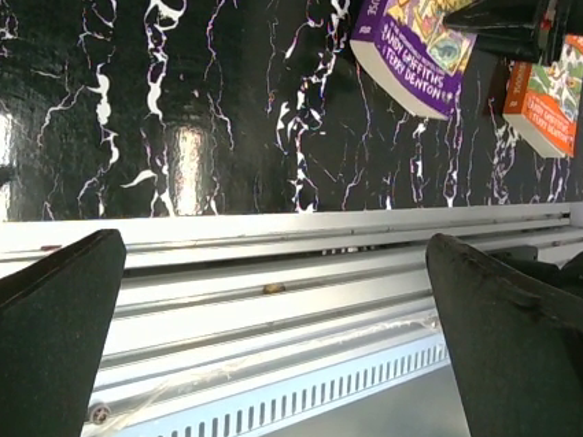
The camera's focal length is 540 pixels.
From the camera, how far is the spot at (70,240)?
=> Around 30.4 cm.
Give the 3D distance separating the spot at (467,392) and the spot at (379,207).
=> Around 37.1 cm.
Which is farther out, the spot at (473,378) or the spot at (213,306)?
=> The spot at (213,306).
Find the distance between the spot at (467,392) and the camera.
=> Around 12.3 cm.
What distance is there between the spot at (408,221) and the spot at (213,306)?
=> Around 23.0 cm.
